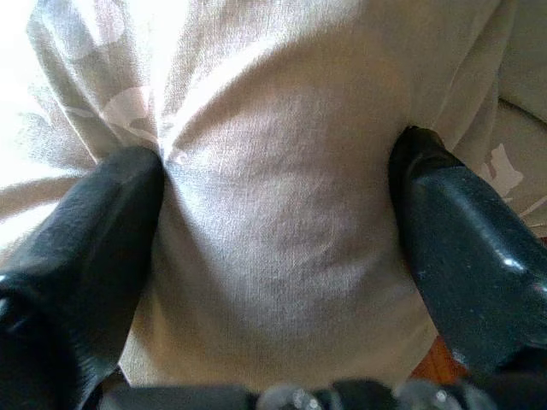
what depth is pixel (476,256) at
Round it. 6 cm
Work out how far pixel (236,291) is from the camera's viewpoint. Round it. 8 cm
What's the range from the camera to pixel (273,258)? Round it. 7 cm
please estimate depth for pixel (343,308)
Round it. 8 cm
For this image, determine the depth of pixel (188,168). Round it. 8 cm
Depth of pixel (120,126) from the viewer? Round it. 9 cm
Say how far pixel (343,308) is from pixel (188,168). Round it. 5 cm
